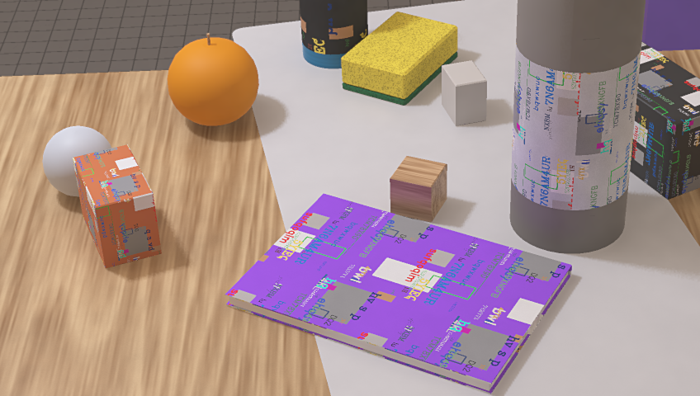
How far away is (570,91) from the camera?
96.7 centimetres

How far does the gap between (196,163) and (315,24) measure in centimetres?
19.0

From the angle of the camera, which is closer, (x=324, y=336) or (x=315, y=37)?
(x=324, y=336)

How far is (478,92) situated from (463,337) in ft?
0.967

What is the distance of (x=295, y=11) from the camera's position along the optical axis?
330.7 cm

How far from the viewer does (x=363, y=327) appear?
96.9cm

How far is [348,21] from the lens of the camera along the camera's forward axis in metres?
1.264

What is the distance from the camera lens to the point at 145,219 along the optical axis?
1043 mm

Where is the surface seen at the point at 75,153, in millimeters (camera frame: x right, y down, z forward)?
(-215, -35, 1096)

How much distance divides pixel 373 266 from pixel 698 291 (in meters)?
0.235

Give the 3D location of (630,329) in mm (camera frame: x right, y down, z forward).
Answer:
(195, 91, 973)

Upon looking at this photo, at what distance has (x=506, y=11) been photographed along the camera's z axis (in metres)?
1.369

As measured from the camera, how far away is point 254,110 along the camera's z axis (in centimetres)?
123.3

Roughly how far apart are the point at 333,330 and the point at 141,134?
1.073 feet

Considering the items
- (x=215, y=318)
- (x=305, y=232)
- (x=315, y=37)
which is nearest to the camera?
(x=215, y=318)

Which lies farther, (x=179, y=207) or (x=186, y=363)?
(x=179, y=207)

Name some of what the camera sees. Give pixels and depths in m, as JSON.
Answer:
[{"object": "book", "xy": [403, 290], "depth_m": 1.001}, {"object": "box", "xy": [117, 205], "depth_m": 1.027}]

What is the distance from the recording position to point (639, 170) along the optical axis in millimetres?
1120
